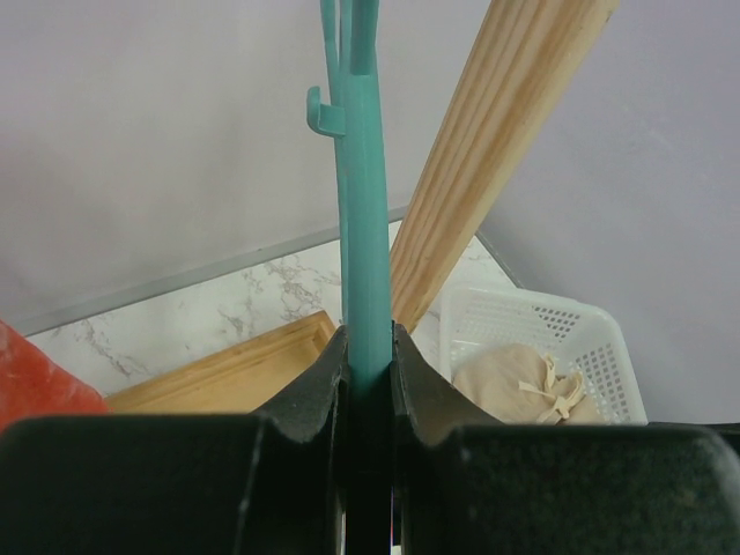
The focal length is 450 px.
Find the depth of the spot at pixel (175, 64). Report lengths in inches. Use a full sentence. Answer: The camera is separated from the spot at pixel (175, 64) by 17.1 in.
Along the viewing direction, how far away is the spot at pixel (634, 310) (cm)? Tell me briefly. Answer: The spot at pixel (634, 310) sits 66.5 cm from the camera.
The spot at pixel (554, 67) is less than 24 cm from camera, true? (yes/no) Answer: yes
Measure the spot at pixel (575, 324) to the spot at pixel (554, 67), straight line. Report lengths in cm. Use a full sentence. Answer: The actual distance between the spot at pixel (575, 324) and the spot at pixel (554, 67) is close to 54.1 cm.
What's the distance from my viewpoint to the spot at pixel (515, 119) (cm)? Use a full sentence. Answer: Seen from the camera, the spot at pixel (515, 119) lies at a depth of 21.0 cm.
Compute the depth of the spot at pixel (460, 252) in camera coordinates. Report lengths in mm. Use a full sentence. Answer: Along the camera's viewing axis, the spot at pixel (460, 252) is 294 mm out.
